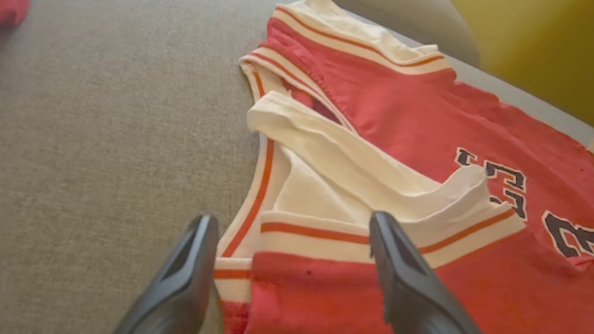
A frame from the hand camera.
Question: Depth to the point at <48, 267>, please. (Unit: cm) A rough figure will do. Number only.
Answer: 12

Question: Could you work out the distance between the point at <106, 58> and the point at <247, 260>, in cm? A rough figure will do. Number only.
Answer: 13

Question: what is distance of the point at <104, 34> to the camera
(Unit: cm) A rough figure will do. Number only.
Answer: 21

Question: How far is the point at <473, 298> to the point at <48, 267>, in cm? A rough figure will do. Number only.
Answer: 18

